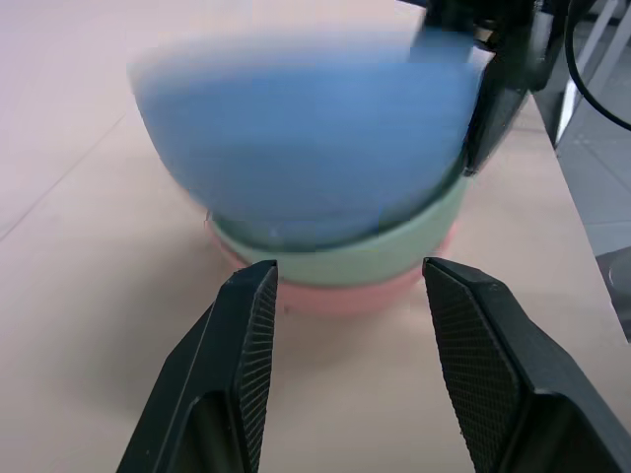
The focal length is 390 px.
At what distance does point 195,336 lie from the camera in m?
0.067

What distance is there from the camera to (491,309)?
68mm

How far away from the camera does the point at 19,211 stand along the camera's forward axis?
0.910ft

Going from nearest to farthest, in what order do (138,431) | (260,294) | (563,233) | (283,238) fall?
(138,431) → (260,294) → (283,238) → (563,233)

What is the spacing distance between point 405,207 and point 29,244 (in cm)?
25.0

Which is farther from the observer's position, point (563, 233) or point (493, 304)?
point (563, 233)

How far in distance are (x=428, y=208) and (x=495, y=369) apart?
3.49 inches

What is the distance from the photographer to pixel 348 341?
6.72 inches

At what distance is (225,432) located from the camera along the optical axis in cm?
6.0

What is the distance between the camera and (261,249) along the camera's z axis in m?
0.150

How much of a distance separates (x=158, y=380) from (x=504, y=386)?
0.055m

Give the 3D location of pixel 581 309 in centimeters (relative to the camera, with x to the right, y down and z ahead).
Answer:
(13.9, 3.7, 20.0)

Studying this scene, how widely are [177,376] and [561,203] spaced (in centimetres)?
27.0

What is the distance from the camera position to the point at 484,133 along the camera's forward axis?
0.144m

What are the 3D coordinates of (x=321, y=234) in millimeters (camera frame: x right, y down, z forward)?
(2, -2, 137)

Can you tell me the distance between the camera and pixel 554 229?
23.9 centimetres

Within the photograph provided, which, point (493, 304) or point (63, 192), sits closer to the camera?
point (493, 304)

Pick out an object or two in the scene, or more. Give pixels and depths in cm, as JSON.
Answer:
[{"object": "green bowl", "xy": [393, 252], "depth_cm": 14.6}, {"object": "pink bowl", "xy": [345, 297], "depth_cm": 15.9}]
